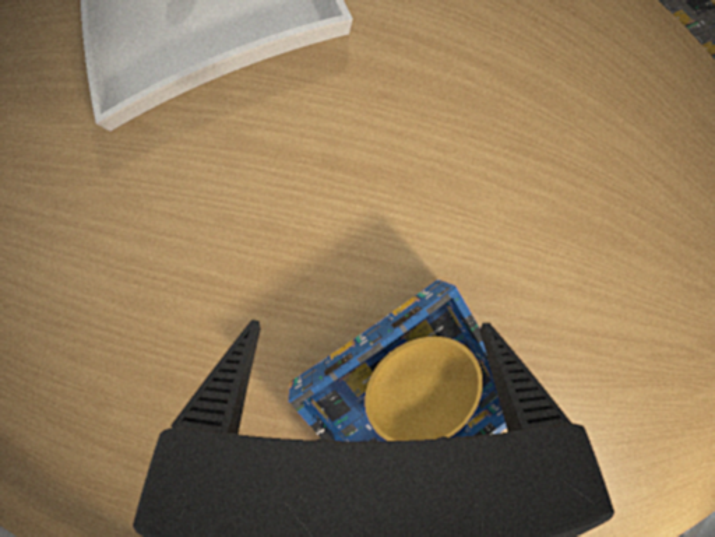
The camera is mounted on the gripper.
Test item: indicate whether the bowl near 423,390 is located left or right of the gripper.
right
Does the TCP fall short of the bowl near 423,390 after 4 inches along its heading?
no
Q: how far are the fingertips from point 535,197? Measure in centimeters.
about 19.3 centimeters
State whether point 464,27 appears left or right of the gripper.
right
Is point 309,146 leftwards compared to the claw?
yes
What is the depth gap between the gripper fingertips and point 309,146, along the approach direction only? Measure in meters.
about 0.129 meters
